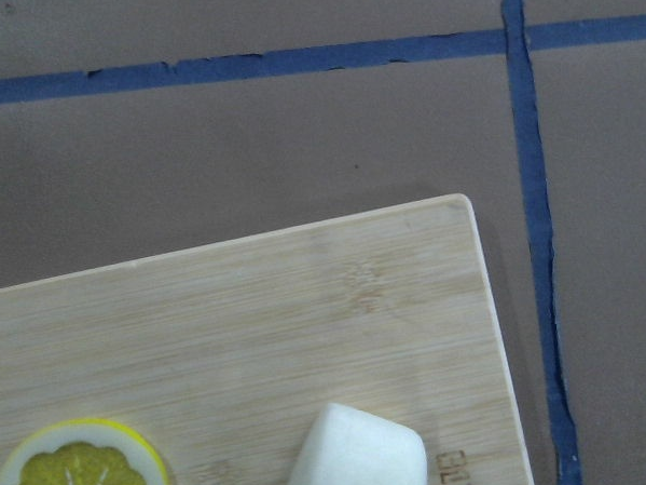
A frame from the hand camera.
Q: Q: distance between point 454,5 and point 120,351 in mm? Leave out the unit.
A: 178
Q: What distance separates point 342,3 from point 294,41 in mm? Leave out the unit.
A: 24
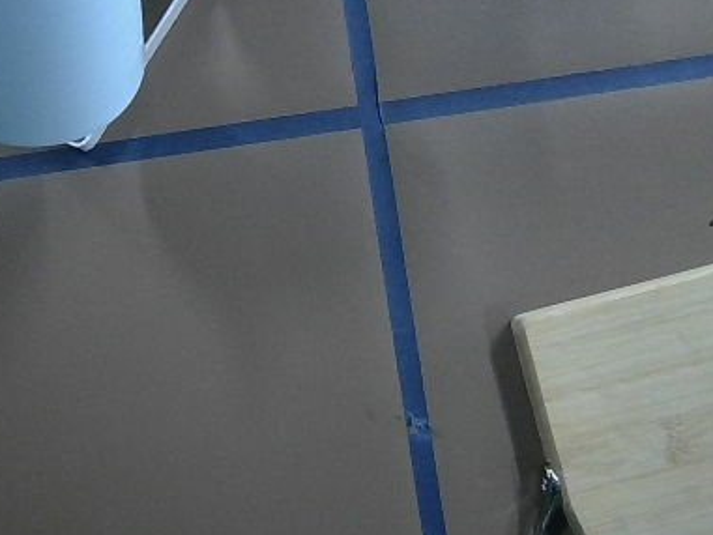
Q: Q: distance between point 607,100 and point 463,249 in mm? Leave out the unit.
A: 89
Q: What distance separates point 55,492 from point 461,526 in mm? Leave out the unit.
A: 170
